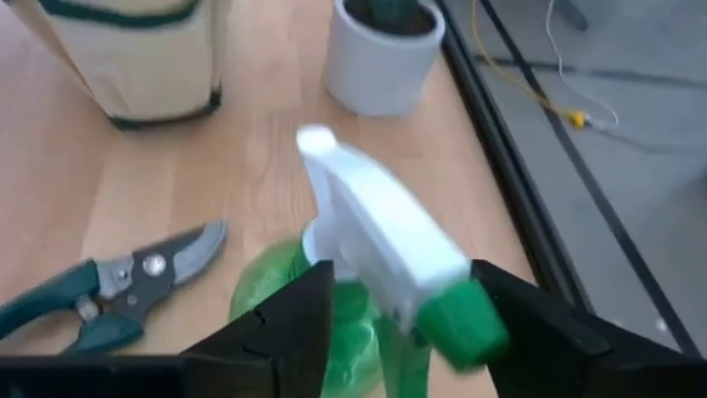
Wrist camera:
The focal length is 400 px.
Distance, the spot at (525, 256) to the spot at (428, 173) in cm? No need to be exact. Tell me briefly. Just about 10 centimeters.
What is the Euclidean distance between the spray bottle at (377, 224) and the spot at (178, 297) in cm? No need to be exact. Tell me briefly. Best guess: 19 centimeters.
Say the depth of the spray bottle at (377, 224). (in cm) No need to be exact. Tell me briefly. Maybe 9 centimeters.
